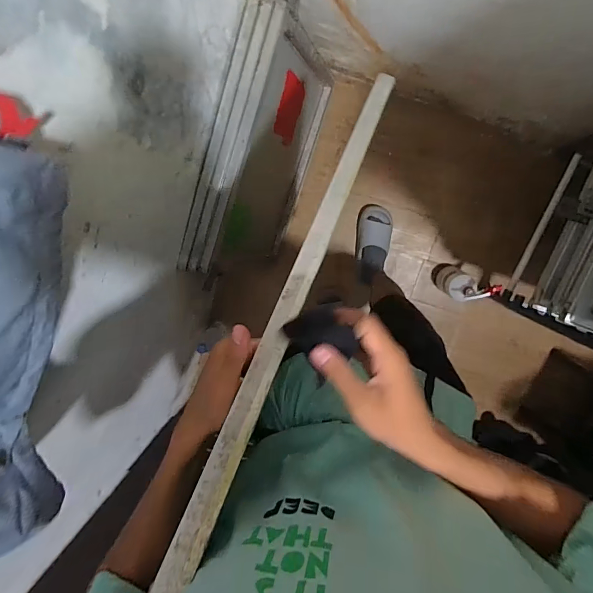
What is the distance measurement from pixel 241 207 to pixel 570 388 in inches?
51.15

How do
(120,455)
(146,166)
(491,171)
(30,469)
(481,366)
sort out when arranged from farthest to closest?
1. (481,366)
2. (491,171)
3. (120,455)
4. (146,166)
5. (30,469)

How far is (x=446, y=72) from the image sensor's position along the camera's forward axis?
3.421 feet

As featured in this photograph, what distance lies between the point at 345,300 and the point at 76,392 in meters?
0.90

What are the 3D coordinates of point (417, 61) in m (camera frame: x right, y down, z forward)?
(0.340, -0.655, 1.036)

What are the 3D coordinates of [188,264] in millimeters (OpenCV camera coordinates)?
(-281, -86, 1021)

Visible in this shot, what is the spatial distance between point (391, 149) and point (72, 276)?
1.09 metres

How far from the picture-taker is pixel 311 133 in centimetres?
131.6

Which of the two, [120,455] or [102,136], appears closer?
[102,136]

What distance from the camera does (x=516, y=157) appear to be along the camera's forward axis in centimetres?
128.1

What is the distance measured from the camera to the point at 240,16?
2.890ft

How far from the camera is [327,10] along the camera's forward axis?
39.92 inches

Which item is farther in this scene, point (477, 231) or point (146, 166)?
point (477, 231)

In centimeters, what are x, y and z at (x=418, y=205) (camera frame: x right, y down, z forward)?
(44.2, -33.1, 136.7)

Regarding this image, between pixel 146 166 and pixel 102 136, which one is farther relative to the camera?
pixel 146 166

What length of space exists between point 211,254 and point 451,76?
835 millimetres

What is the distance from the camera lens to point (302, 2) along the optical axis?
38.70 inches

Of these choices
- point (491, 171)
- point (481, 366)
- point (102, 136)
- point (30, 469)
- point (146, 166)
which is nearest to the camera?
point (30, 469)

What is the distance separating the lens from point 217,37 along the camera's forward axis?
0.82 meters

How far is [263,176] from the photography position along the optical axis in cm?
128.0

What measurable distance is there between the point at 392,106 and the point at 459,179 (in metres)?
0.35

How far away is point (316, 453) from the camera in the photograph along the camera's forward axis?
16.62 inches

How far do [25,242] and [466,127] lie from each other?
1.35 m
